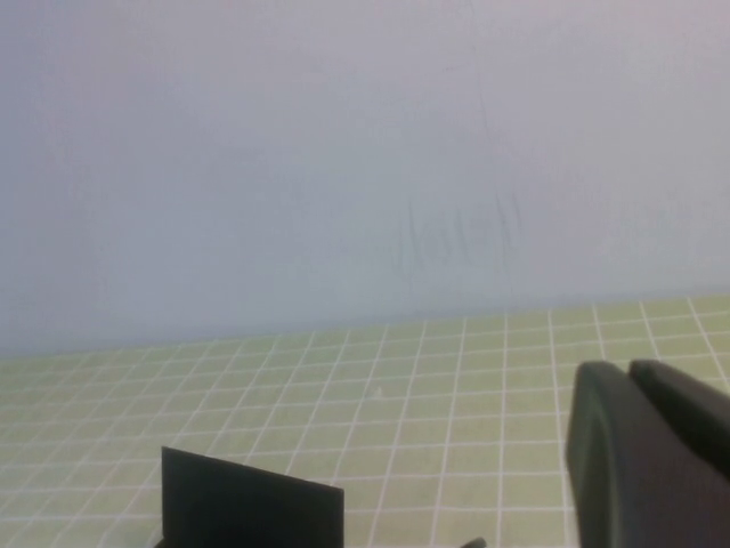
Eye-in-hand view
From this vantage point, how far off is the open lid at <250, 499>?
0.473 m.

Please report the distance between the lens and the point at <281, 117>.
0.762 m.

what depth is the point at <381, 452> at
0.644 m.

